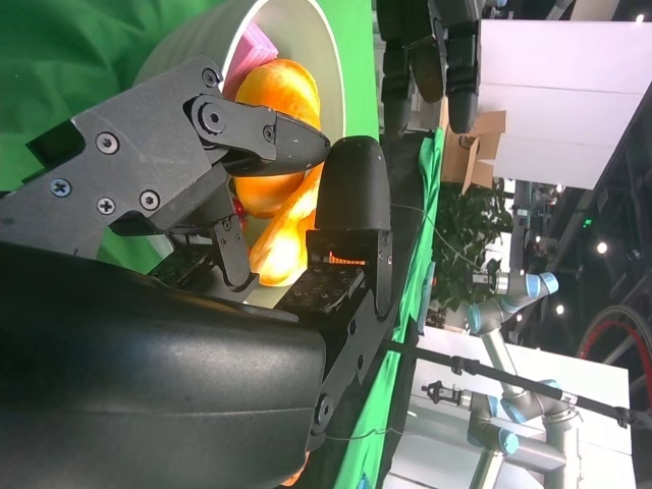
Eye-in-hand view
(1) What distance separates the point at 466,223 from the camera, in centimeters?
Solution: The camera is 442.0 cm from the point at 466,223.
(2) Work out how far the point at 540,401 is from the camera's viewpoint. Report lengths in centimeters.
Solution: Looks like 161.4 cm.
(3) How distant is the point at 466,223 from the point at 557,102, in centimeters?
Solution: Looks like 223.2 cm.
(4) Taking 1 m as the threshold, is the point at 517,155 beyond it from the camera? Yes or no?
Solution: Yes.
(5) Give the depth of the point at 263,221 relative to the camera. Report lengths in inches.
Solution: Roughly 11.0 in.
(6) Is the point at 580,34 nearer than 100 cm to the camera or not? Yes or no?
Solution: No.
